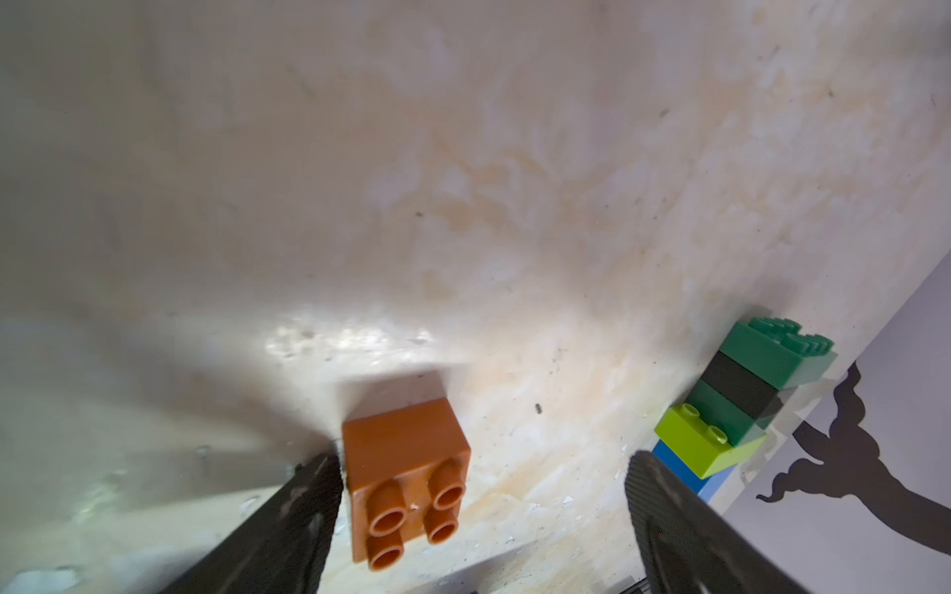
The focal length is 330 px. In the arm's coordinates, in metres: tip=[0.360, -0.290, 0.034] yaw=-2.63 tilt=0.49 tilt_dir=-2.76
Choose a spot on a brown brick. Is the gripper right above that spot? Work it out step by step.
Brown brick: pixel (407, 464)
Going straight down, the gripper lands at: (475, 466)
Offset right in the picture ≈ -0.018 m
Offset up in the picture ≈ 0.011 m
Picture right, in the arm's axes = (cos(yaw), sin(yaw)) = (cos(-2.63), sin(-2.63)) = (-0.872, -0.490)
Picture up, in the arm's axes = (-sin(yaw), cos(yaw)) = (0.490, -0.872)
Move = offset right × picture right + offset up × picture up = -0.018 × (-0.872, -0.490) + 0.011 × (0.490, -0.872) = (0.021, -0.001) m
Goal = tip + move = (0.360, -0.290) + (0.021, -0.001) = (0.381, -0.291) m
Distance to move = √(0.021² + (-0.001)²) = 0.021 m
Lined up (within 0.02 m)? 0.021 ≥ 0.02, so no
